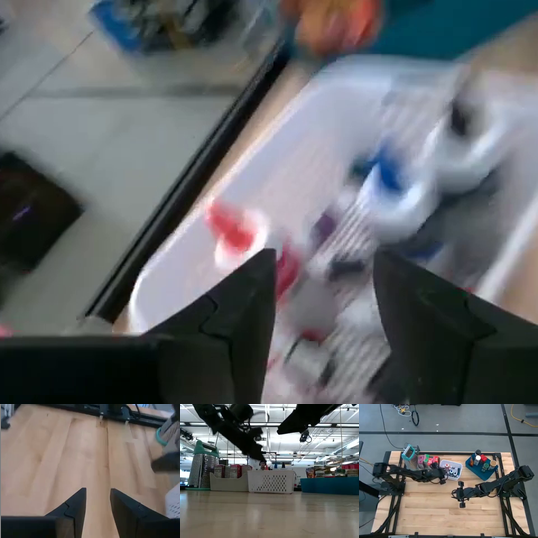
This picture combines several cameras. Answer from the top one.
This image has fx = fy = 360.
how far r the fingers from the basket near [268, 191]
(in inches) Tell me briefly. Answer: Right now, the basket near [268, 191] is 5.2 inches from the gripper tips.
